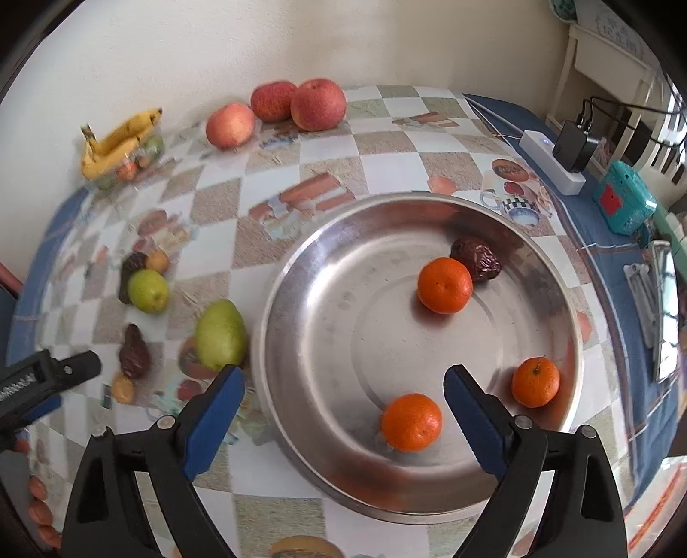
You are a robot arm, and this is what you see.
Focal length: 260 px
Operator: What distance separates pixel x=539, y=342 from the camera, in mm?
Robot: Around 163 millimetres.
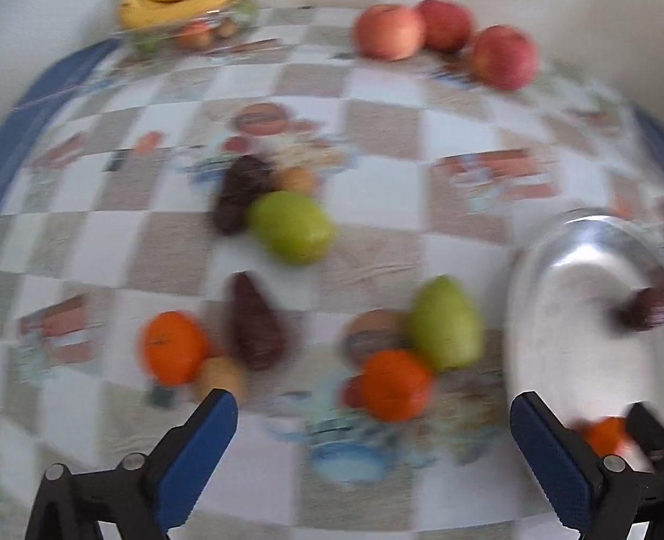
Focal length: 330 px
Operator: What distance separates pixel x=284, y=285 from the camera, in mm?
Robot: Around 194 millimetres.
